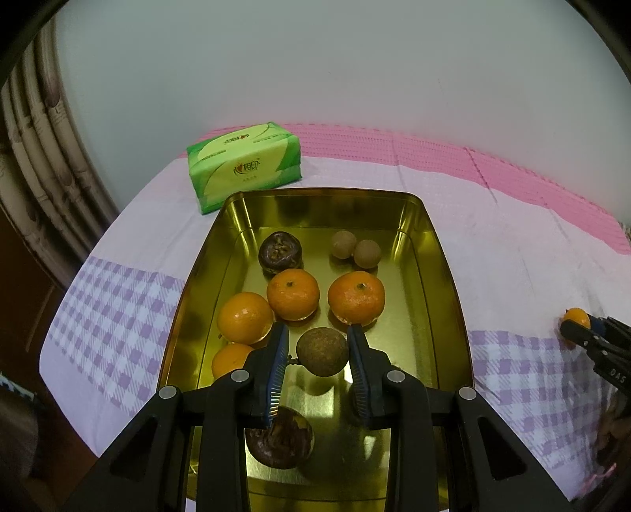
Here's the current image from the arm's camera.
**What distance is there between the round fruit located at (322, 351) and the tin located at (438, 253)? No need to be exact. Use a full sentence.**
Between the round fruit located at (322, 351) and the tin located at (438, 253), the distance is 11 centimetres.

**How far does the camera sit from the tin located at (438, 253)? No need to be exact. Use a full sentence.**
The distance between the lens and the tin located at (438, 253) is 16 centimetres.

**Roughly how far is the wrinkled fruit located at (280, 252) from the cloth-covered table located at (130, 244) in the actual scene? No need to be exact. Use a full sentence.**
Measured point to point, the wrinkled fruit located at (280, 252) and the cloth-covered table located at (130, 244) are 21 centimetres apart.

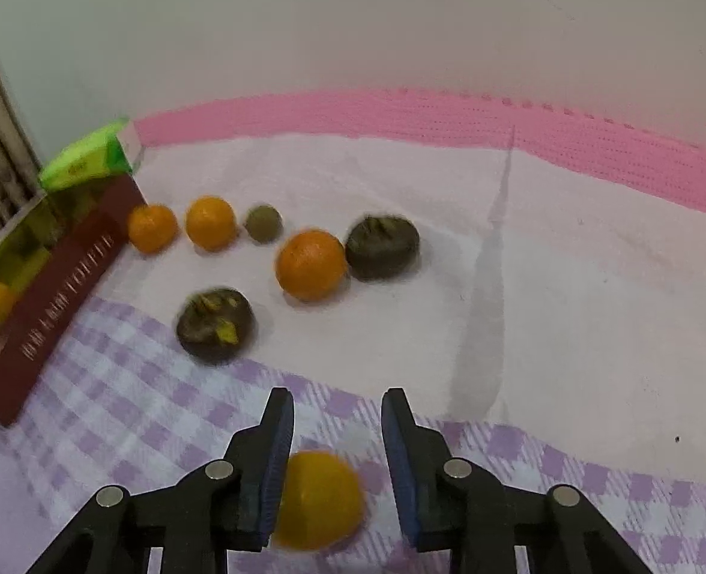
**What distance is there between the orange located at (317, 501) and the surface at (533, 134)? No need to be exact. Use a full sentence.**
Between the orange located at (317, 501) and the surface at (533, 134), the distance is 36 centimetres.

**How far does the camera sit from the orange located at (317, 501)? No need to be exact. Use a full sentence.**
The distance between the lens and the orange located at (317, 501) is 9 centimetres.

**Roughly how far is the surface at (233, 107) from the longan located at (262, 223) in the actual scene? No need to be exact. Use a full sentence.**
Measured point to point, the surface at (233, 107) and the longan located at (262, 223) are 37 centimetres apart.

